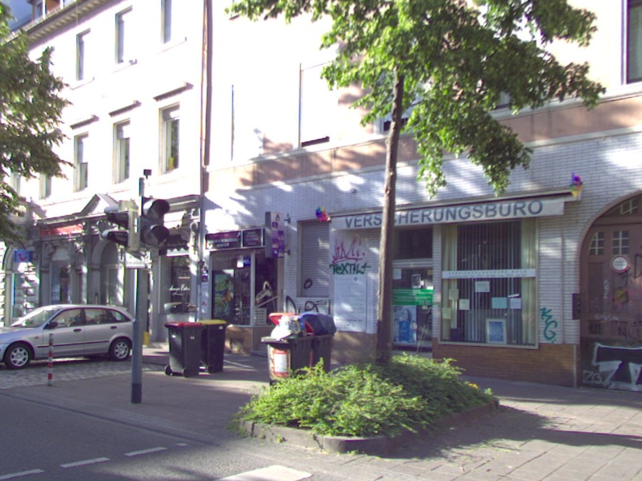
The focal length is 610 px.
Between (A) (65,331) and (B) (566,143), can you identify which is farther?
(A) (65,331)

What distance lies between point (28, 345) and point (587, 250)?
1160 centimetres

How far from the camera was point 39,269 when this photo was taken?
2325 cm

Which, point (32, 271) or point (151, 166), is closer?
point (151, 166)

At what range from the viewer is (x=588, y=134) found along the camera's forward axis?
11595mm

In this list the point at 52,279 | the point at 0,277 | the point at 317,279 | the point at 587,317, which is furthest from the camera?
the point at 0,277

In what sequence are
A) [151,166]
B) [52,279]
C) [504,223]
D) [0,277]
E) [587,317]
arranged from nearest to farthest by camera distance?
[587,317] → [504,223] → [151,166] → [52,279] → [0,277]

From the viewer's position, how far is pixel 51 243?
2294 centimetres

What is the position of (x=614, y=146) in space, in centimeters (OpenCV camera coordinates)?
(510, -157, 1133)

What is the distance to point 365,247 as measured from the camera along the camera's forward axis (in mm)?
14214

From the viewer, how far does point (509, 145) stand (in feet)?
30.3

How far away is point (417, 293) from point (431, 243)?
2.88 m

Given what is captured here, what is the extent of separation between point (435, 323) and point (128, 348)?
763 cm

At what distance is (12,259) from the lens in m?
25.2

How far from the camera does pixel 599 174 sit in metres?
11.4

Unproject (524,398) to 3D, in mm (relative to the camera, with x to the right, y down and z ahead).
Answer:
(3326, 2548, 10229)

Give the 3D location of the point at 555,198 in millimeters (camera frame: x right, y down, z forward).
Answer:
(4228, -716, 11583)

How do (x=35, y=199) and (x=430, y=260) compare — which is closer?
(x=430, y=260)

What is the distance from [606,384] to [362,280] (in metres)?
5.30

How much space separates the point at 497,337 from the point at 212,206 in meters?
8.85

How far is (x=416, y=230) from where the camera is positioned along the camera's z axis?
1372cm

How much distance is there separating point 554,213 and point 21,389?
10.1m

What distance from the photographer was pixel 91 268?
2101 centimetres
